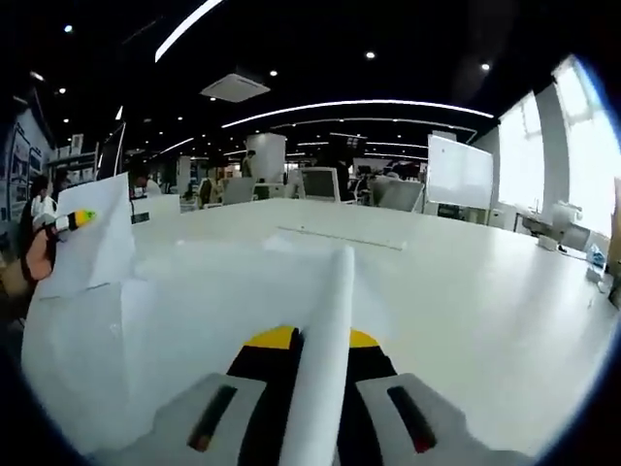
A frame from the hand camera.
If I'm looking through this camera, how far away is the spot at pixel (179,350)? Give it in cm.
10.4 centimeters from the camera.

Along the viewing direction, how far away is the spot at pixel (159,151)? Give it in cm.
About 482.7 centimeters from the camera.

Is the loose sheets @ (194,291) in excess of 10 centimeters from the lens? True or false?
True.

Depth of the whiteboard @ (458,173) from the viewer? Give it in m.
About 1.451 meters from the camera.

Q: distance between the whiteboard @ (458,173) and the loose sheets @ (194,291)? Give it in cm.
~204.2 centimeters

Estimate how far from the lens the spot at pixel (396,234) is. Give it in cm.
Looks like 47.6 centimeters.

